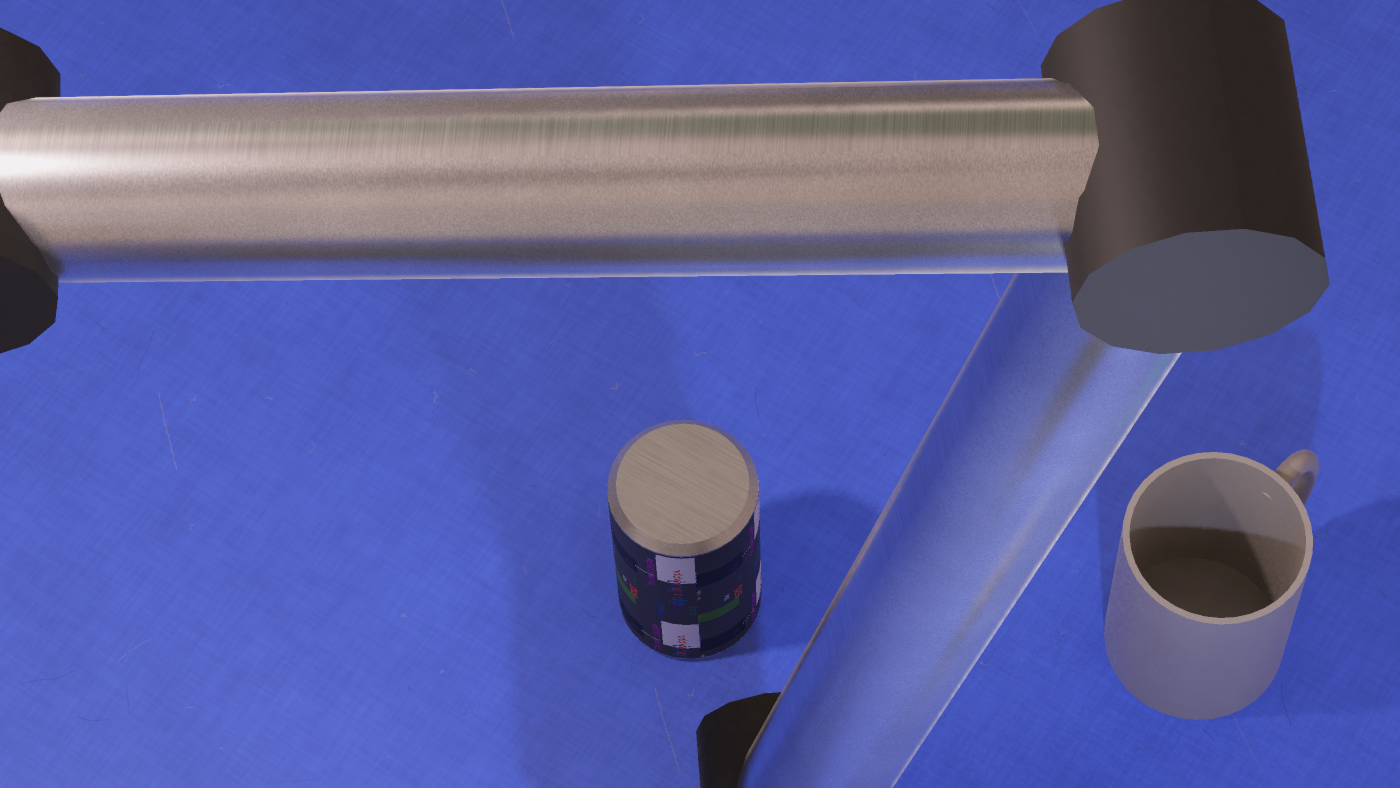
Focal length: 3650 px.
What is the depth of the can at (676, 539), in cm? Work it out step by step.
Actual span ≈ 6.4 cm
Edges: (613, 542), (759, 536)
Span in the image = sqrt((759 - 613)^2 + (542 - 536)^2) = 146 px
Depth = focal length * actual span / span in the image = 3650 * 6.4 / 146 = 160.0 cm
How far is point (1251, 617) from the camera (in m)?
1.56
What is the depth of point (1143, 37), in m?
1.03
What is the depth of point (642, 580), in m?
1.61
